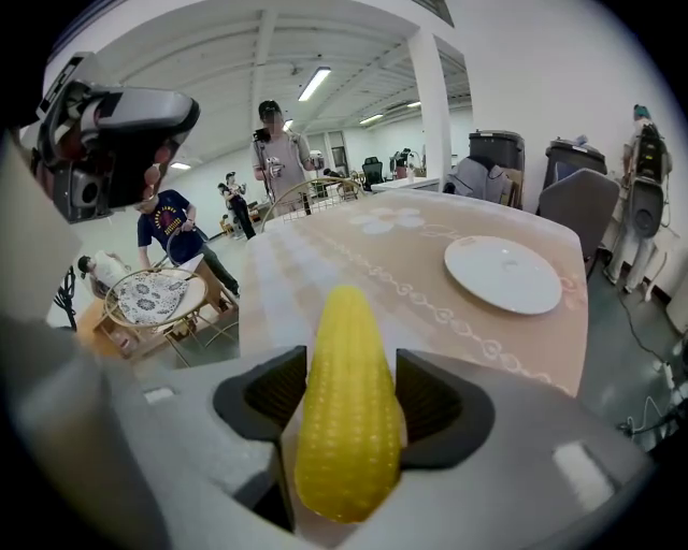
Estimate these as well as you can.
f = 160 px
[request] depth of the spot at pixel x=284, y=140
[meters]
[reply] Around 1.057 m.
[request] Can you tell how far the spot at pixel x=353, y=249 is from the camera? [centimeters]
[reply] Around 26.6 cm.
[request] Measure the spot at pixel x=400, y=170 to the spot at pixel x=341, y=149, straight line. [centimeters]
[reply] Around 251.5 cm.
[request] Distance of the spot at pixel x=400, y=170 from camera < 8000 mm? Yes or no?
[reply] Yes.
